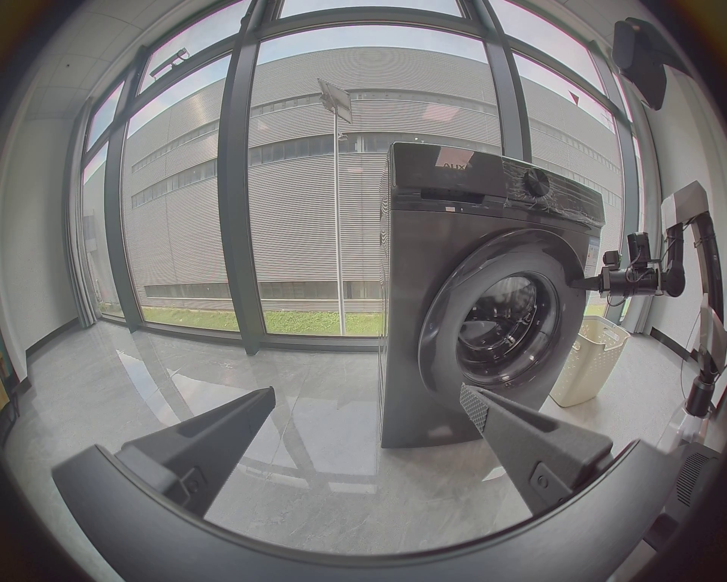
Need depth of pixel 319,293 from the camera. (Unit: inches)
approx. 42.5 in
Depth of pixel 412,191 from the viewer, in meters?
approx. 0.304 m
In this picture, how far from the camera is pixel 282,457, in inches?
approx. 19.7 in
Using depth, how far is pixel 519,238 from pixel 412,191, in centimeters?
approx. 23.8 cm
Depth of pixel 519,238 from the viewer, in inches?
approx. 12.7 in
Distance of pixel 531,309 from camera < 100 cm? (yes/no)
yes
